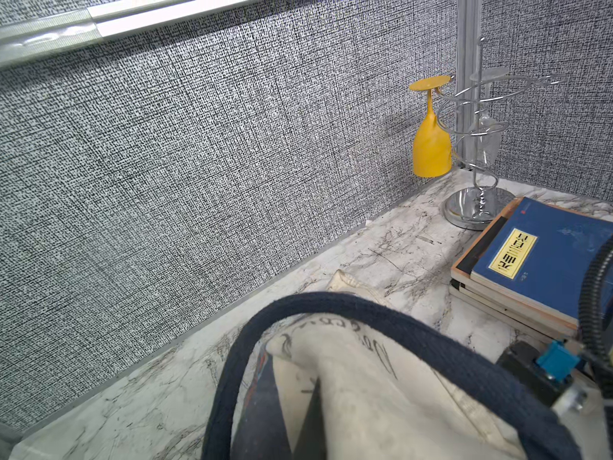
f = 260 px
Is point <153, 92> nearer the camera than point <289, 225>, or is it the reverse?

point <153, 92>

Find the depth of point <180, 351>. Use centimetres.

50.0

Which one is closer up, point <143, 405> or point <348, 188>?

point <143, 405>

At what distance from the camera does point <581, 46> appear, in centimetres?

45.4

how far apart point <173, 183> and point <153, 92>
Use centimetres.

13.5

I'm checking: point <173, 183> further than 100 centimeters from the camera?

Nope.

